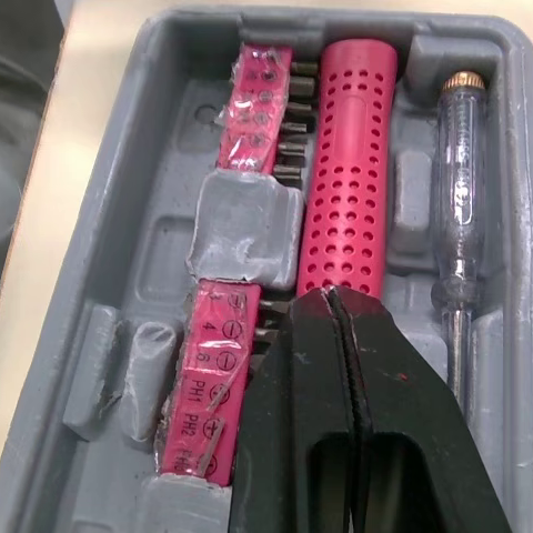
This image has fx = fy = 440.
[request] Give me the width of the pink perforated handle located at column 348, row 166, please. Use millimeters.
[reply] About 19 mm.
